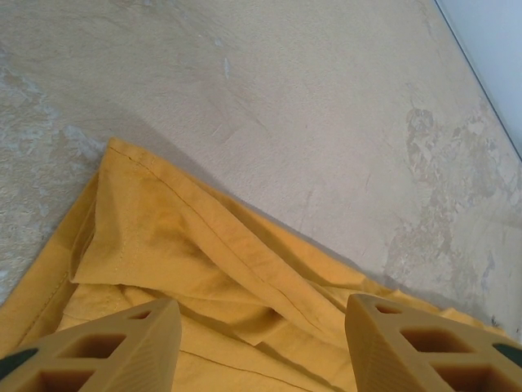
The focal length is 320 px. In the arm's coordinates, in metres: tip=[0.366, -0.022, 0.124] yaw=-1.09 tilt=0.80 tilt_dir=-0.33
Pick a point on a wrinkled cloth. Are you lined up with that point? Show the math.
Wrinkled cloth: at (205, 269)
Where the gripper would land if lowered straight down: (159, 267)
Error right in the image ≈ 0.029 m
Error up in the image ≈ -0.005 m
Image right, in the arm's axes = (cos(yaw), sin(yaw)) = (cos(-1.09), sin(-1.09)) = (0.462, -0.887)
Image up, in the arm's axes = (-sin(yaw), cos(yaw)) = (0.887, 0.462)
Move = error right · image right + error up · image up = 0.029 · (0.462, -0.887) + (-0.005) · (0.887, 0.462) = (0.009, -0.028) m
Goal = tip + move = (0.366, -0.022) + (0.009, -0.028) = (0.375, -0.050) m
Distance to move = √(0.009² + (-0.028)²) = 0.029 m
Lined up (within 0.02 m)? 0.029 ≥ 0.02, so no
